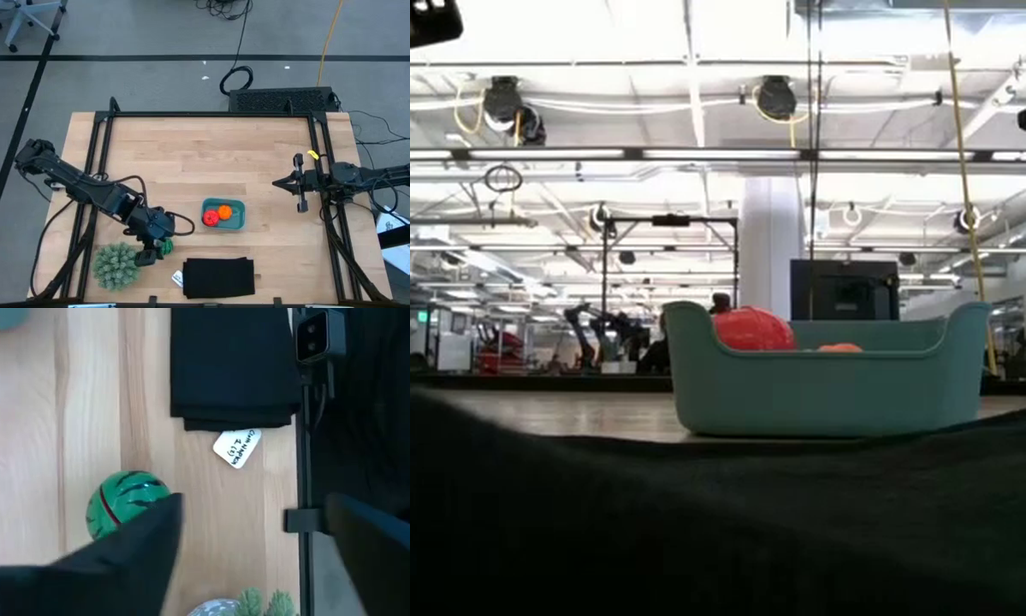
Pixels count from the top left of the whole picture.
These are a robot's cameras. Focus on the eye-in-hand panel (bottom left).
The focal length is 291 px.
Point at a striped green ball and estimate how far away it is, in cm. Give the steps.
Pixel: (125, 504)
Opposite edges: (86, 520), (153, 476)
Span in the image = sqrt((153 - 86)^2 + (520 - 476)^2) = 80 px
True span ≈ 5.3 cm
Distance from the camera = focal length * true span / span in the image = 291 * 5.3 / 80 = 19.3 cm
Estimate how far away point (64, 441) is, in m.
0.223
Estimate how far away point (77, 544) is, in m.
0.226
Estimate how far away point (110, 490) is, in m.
0.193
